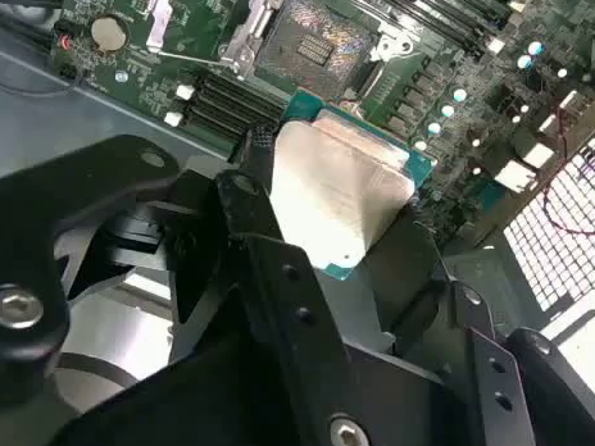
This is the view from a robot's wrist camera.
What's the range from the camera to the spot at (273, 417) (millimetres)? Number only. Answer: 66
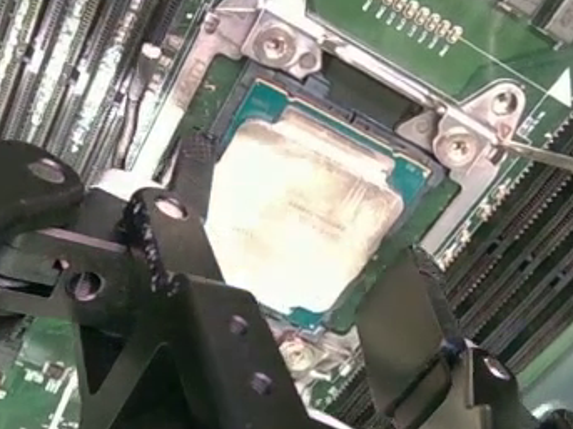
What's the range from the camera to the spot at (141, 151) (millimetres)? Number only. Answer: 153
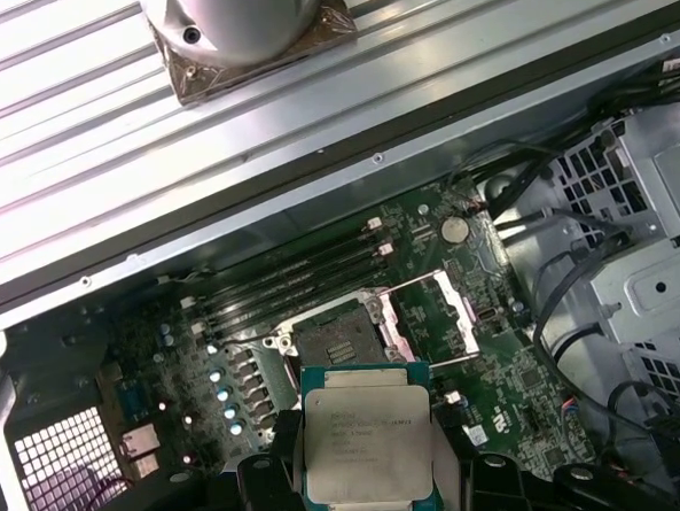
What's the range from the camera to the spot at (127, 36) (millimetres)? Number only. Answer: 380
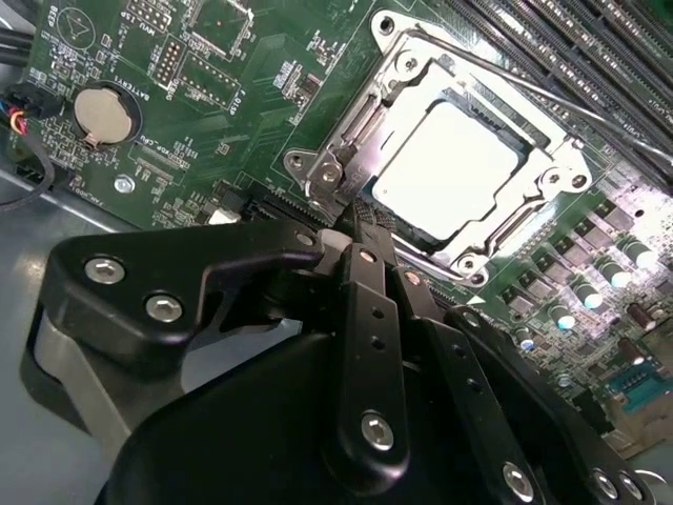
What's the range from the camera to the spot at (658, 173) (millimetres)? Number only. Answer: 154
